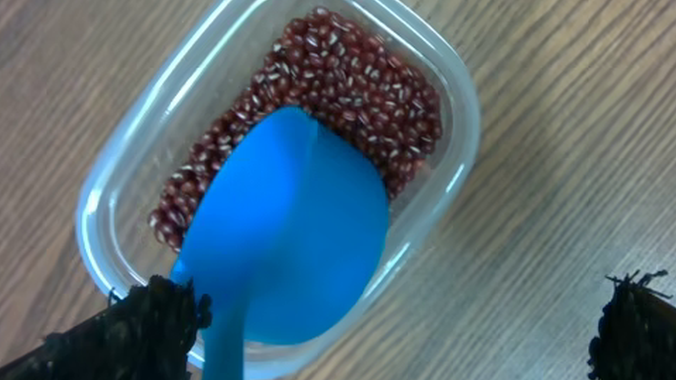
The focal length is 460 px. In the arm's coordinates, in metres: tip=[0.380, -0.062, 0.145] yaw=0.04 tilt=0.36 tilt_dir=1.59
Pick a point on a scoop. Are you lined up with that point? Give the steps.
Scoop: pixel (305, 256)
Going straight down, the gripper lands at: (402, 213)
Offset right in the picture: about -0.029 m
Offset up in the picture: about -0.004 m
Picture right, in the arm's axes = (cos(yaw), sin(yaw)) = (cos(0.04), sin(0.04)) = (0.999, 0.040)
Picture up, in the arm's axes = (-sin(yaw), cos(yaw)) = (-0.040, 0.999)
Move = offset right * picture right + offset up * picture up = -0.029 * (0.999, 0.040) + (-0.004) * (-0.040, 0.999) = (-0.029, -0.005) m
Target = tip + move = (0.380, -0.062) + (-0.029, -0.005) = (0.351, -0.067) m
Length of the move = sqrt((-0.029)^2 + (-0.005)^2) = 0.029 m
Lined up (within 0.02 m)? 0.029 >= 0.02, so no
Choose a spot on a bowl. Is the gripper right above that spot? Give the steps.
Bowl: pixel (196, 85)
Going straight down, the gripper lands at: (402, 213)
Offset right in the picture: about -0.082 m
Offset up in the picture: about 0.050 m
Picture right, in the arm's axes = (cos(yaw), sin(yaw)) = (cos(0.04), sin(0.04)) = (0.999, 0.040)
Picture up, in the arm's axes = (-sin(yaw), cos(yaw)) = (-0.040, 0.999)
Move = offset right * picture right + offset up * picture up = -0.082 * (0.999, 0.040) + 0.050 * (-0.040, 0.999) = (-0.084, 0.047) m
Target = tip + move = (0.380, -0.062) + (-0.084, 0.047) = (0.296, -0.015) m
Length of the move = sqrt((-0.084)^2 + 0.047^2) = 0.096 m
Lined up (within 0.02 m)? 0.096 >= 0.02, so no
